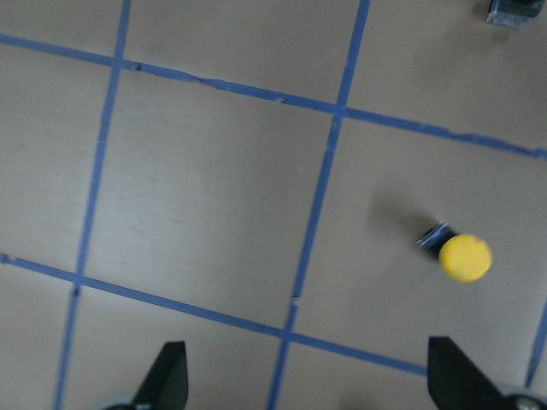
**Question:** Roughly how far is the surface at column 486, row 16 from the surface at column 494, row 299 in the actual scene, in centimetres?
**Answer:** Roughly 27.0 cm.

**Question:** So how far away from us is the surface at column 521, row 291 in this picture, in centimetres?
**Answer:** The depth is 38.6 cm.

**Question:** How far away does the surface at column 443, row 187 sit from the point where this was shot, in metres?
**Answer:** It's roughly 0.387 m from the lens.

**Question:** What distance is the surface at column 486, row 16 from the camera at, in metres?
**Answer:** 0.369 m from the camera.

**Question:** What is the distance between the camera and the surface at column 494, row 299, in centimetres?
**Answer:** I'd estimate 39.0 cm.

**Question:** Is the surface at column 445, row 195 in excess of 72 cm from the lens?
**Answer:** no

